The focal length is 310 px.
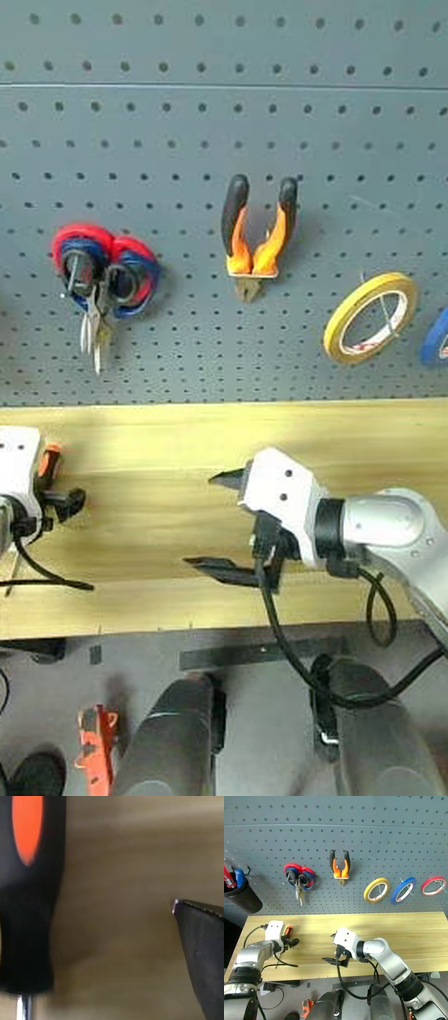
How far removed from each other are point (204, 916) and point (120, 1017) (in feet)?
0.151

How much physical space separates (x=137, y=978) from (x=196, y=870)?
0.142ft

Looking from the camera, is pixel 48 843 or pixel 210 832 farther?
pixel 210 832

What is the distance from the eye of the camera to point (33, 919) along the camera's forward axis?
0.311 ft

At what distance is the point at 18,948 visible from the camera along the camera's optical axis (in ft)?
0.308

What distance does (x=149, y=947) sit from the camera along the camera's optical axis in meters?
0.112

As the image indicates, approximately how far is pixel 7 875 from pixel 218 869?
73 millimetres

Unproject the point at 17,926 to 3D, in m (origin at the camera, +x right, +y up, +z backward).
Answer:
(-0.029, -0.006, -0.093)

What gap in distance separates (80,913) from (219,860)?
2.08 inches

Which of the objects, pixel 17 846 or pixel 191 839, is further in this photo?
pixel 191 839

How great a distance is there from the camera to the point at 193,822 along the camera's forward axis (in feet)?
0.384

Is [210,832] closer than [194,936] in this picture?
No

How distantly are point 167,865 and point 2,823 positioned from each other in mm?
59

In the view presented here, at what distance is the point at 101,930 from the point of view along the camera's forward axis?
111mm

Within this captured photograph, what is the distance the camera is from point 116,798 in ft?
0.376

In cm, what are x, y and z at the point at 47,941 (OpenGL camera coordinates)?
(-2.0, -1.1, -9.8)

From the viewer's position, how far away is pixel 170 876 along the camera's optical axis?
0.115m

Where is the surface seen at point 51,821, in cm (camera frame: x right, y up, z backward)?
(-1.9, 2.7, -9.4)

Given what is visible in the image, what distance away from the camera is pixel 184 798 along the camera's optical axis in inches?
4.61

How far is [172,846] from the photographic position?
4.56 inches
